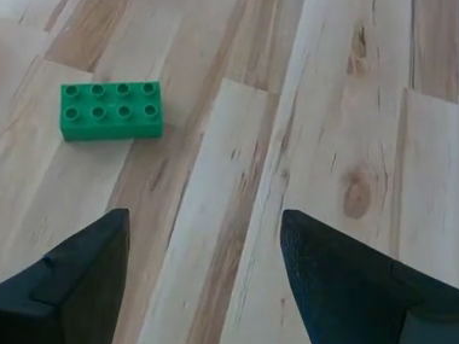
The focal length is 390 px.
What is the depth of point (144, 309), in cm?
22.6
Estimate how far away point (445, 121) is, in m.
0.288
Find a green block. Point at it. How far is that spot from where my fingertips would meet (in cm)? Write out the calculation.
Where the fingertips would meet: at (212, 229), depth: about 11.0 cm
Green block: at (114, 110), depth: about 24.9 cm
Forward = object depth - fingertip depth = 24.9 - 11.0 = 13.9 cm
Right of the fingertips: about -5.0 cm
Down from the fingertips: about -5.1 cm
Distance = sqrt(forward^2 + right^2 + down^2) = sqrt(13.9^2 + (-5.0)^2 + (-5.1)^2) = 15.6 cm
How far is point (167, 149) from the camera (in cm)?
26.3
